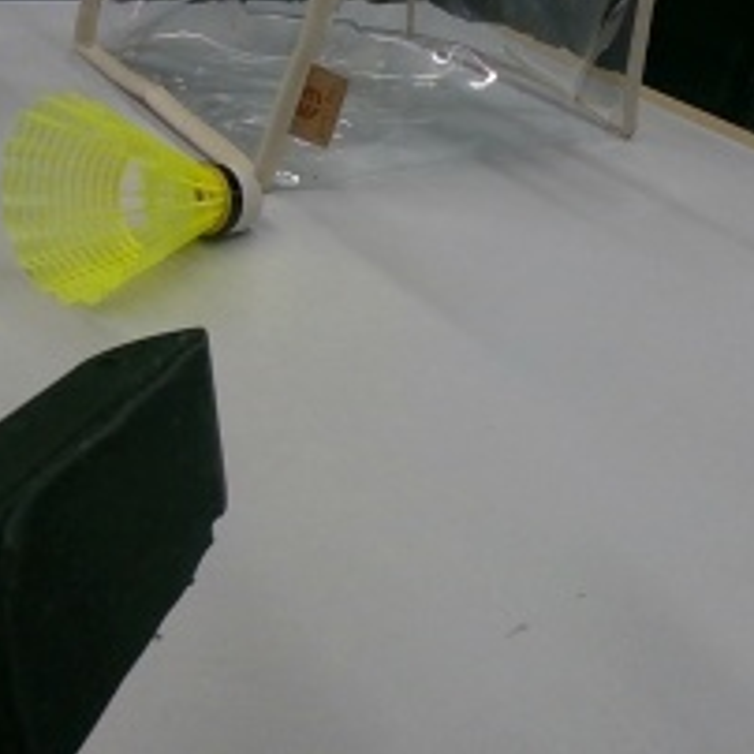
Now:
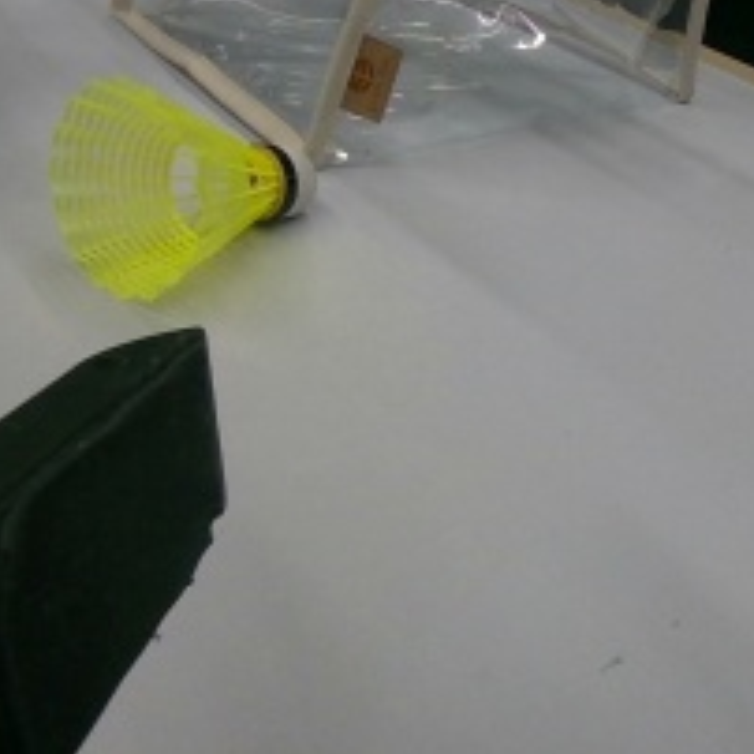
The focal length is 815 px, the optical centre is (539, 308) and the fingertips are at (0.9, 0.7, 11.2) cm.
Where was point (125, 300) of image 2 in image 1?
[69, 304]
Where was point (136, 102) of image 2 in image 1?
[88, 119]
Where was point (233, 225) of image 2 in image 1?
[178, 236]
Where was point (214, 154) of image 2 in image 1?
[160, 167]
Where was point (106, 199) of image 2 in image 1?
[55, 210]
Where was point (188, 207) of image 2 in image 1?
[136, 220]
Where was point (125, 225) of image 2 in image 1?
[72, 235]
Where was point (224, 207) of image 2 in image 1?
[170, 220]
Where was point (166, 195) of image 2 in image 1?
[114, 208]
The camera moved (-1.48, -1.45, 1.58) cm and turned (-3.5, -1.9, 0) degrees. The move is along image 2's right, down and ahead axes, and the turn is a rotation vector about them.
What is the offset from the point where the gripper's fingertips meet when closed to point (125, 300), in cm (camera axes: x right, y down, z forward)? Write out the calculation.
Same point in image 1: (69, 304)
Lens distortion: small
With the camera's turn undone = (69, 304) rotated by (3.5, 1.9, 0) degrees = (103, 255)
Parallax in y = 255 - 300 = -45 px
Pixels from centre = 255 - 308 = -53 px
Depth = (focal length × move down - pixels from centre × move ahead) / parallax = (815 × (-1.45) - (-53) × 1.58) / (-45) = (-1181.75 - (-83.74)) / (-45) = -1098.01 / (-45) = 24.4 cm
Right of the camera = (x - centre x) × depth / focal length = (125 - 539) × 24.4 / 815 = -12.4 cm
Down from the camera = (y - centre y) × depth / focal length = (300 - 308) × 24.4 / 815 = -0.2 cm
Offset = (right, down, depth) - fingertips = (-12.4, -0.2, 24.4) - (0.9, 0.7, 11.2) = (-13.3, -0.9, 13.2) cm
Between the fingers? no
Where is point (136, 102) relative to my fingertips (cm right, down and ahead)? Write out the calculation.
Same point in image 1: (88, 119)
Lens distortion: small
With the camera's turn undone = (88, 119) rotated by (3.5, 1.9, 0) degrees = (116, 70)
Parallax in y = 70 - 102 = -32 px
Pixels from centre = 70 - 308 = -238 px
Depth = (focal length × move down - pixels from centre × move ahead) / parallax = (815 × (-1.45) - (-238) × 1.58) / (-32) = (-1181.75 - (-376.04)) / (-32) = -805.71 / (-32) = 25.2 cm
Right of the camera = (x - centre x) × depth / focal length = (136 - 539) × 25.2 / 815 = -12.5 cm
Down from the camera = (y - centre y) × depth / focal length = (102 - 308) × 25.2 / 815 = -6.4 cm
Offset = (right, down, depth) - fingertips = (-12.5, -6.4, 25.2) - (0.9, 0.7, 11.2) = (-13.4, -7.1, 14.0) cm
Between the fingers? no
